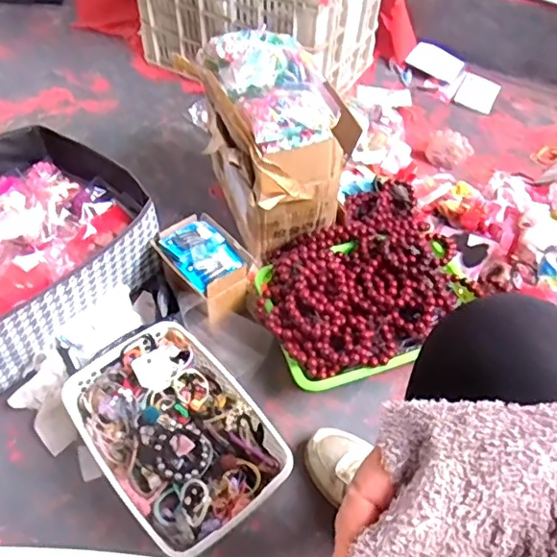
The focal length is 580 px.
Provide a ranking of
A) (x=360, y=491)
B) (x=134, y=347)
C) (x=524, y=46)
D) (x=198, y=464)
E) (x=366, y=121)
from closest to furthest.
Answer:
(x=360, y=491), (x=198, y=464), (x=134, y=347), (x=366, y=121), (x=524, y=46)

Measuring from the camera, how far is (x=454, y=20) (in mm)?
1462

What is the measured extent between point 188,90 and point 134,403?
90.3cm

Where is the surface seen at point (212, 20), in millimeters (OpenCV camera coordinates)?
(-147, -577, 1298)

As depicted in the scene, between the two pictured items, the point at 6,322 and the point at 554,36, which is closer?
the point at 6,322

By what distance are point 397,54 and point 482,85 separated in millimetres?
236

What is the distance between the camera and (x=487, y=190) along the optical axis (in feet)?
3.864

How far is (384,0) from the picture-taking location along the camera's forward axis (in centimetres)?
144.9

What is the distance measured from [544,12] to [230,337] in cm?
109.6

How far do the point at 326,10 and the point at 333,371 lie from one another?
28.55 inches

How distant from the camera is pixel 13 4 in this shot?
1606mm

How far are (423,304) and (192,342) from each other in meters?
0.352

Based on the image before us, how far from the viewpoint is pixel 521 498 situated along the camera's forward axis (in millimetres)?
222

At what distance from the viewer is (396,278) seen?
90.2 centimetres

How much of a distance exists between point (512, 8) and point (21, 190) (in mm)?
1169

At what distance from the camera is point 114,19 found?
1.622 metres

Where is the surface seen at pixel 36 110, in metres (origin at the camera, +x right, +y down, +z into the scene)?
(-0.560, -0.387, 1.340)

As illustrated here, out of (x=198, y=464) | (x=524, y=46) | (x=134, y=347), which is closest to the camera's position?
(x=198, y=464)

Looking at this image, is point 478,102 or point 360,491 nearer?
point 360,491

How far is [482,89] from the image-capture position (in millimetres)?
1469

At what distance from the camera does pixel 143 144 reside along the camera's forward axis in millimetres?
1262

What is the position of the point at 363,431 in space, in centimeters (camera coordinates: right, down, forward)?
(12.6, 22.6, 85.7)

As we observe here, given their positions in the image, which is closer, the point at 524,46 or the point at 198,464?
the point at 198,464
